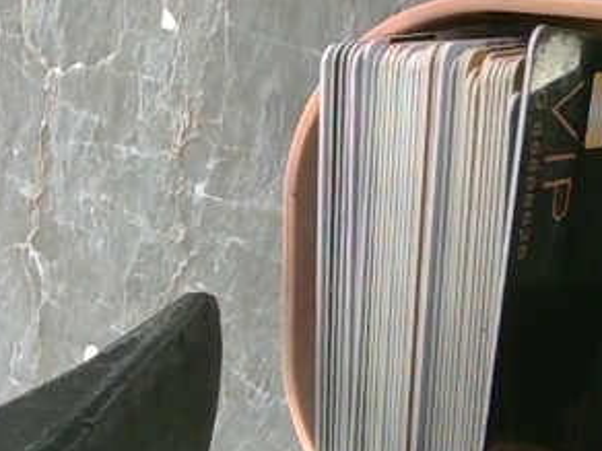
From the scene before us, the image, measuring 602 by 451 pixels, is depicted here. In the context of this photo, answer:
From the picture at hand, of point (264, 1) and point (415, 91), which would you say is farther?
point (264, 1)

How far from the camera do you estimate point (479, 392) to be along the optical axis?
4.62 inches

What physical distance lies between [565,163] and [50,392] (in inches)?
2.82

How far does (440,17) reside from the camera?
0.466 ft

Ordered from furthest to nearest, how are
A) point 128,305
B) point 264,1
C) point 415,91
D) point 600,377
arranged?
point 128,305 > point 264,1 > point 600,377 > point 415,91

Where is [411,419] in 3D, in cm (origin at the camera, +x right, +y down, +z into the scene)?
(1.6, 2.7, 12.5)

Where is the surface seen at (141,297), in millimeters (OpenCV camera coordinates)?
(-41, 19, 241)

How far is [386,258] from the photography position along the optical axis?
0.403ft

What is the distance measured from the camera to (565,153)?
4.72 inches

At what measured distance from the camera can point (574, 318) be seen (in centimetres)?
13.2

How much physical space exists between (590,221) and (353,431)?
47mm

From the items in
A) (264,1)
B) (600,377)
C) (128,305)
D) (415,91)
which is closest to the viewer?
(415,91)

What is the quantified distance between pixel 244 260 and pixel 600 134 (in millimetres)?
110

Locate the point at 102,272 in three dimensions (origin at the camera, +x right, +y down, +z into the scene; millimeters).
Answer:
(-52, 12, 247)

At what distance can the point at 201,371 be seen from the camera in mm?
138

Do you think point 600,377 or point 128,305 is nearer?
point 600,377

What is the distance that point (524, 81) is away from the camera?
107mm

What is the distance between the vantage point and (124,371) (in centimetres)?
10.9

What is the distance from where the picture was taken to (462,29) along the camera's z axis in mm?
142

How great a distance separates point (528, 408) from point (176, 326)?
5.1 centimetres

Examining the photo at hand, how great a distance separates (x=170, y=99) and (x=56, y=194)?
5.0cm

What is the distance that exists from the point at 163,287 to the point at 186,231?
1.8 cm
